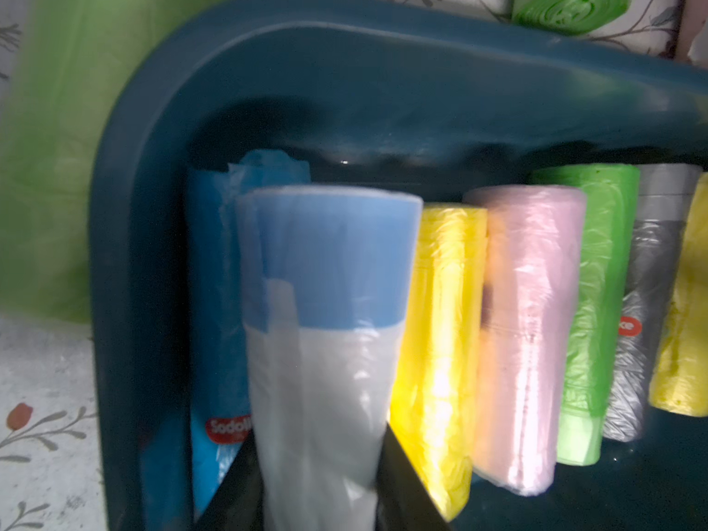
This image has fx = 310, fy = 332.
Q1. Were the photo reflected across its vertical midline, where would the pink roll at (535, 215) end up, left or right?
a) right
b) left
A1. b) left

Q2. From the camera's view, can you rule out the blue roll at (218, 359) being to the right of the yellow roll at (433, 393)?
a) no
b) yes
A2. b) yes

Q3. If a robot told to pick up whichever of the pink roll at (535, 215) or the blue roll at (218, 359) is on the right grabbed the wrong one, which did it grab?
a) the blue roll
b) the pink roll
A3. a) the blue roll

